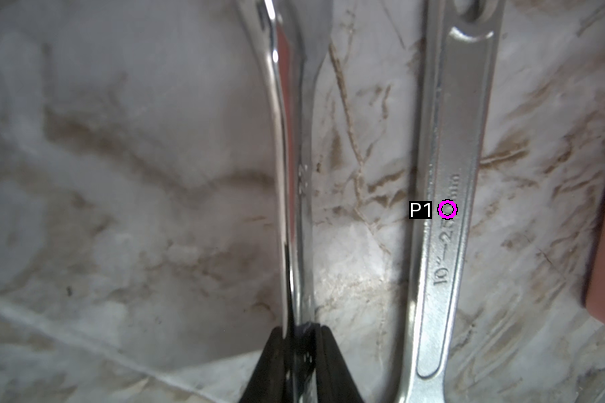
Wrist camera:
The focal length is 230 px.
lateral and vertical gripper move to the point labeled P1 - Right by 6 cm, then up by 5 cm.
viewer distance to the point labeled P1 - 9 cm.
